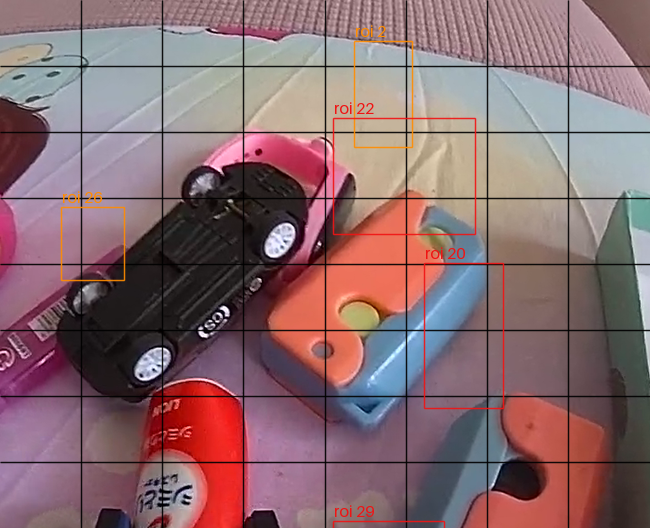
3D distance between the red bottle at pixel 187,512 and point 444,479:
6 centimeters
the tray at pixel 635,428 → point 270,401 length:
9 centimeters
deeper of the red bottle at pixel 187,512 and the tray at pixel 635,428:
the tray
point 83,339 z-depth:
13 centimeters
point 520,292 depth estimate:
17 centimeters
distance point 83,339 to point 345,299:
7 centimeters
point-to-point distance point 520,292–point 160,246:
11 centimeters
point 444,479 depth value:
11 centimeters
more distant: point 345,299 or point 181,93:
point 181,93
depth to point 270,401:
14 centimeters
